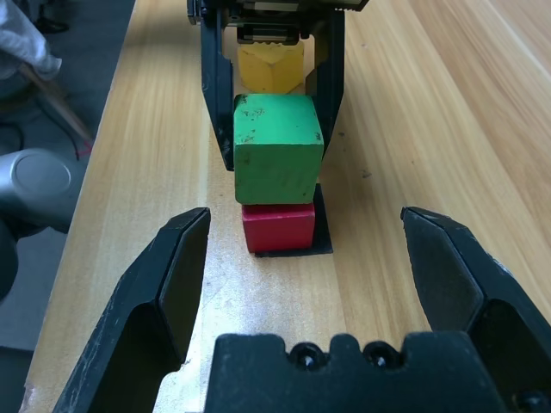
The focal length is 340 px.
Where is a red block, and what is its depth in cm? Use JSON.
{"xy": [277, 225], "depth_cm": 18.4}
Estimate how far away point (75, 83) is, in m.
1.49
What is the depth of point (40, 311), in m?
0.92
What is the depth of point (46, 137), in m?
1.32
